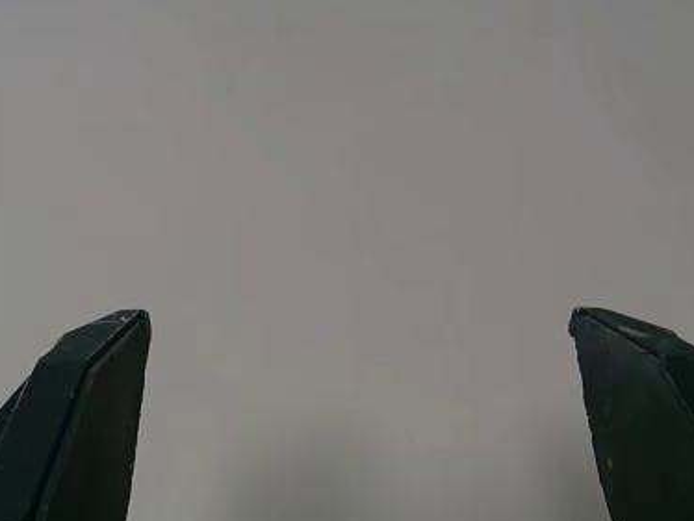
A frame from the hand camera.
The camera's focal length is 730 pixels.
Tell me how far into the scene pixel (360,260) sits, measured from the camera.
~253 mm
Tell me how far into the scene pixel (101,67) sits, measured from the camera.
~373 mm
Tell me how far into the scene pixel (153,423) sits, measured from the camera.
~205 mm
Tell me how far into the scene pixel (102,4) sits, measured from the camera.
~436 mm
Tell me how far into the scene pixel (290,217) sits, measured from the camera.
~272 mm
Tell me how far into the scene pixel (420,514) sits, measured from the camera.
~180 mm
